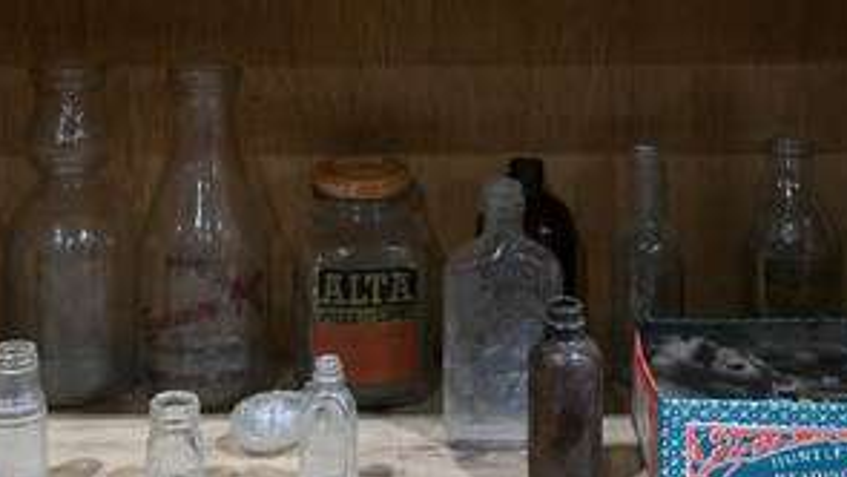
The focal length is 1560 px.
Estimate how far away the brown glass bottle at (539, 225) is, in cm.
129.7
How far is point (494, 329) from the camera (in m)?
1.146
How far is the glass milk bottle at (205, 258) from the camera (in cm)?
125.8
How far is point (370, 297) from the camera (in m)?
1.224
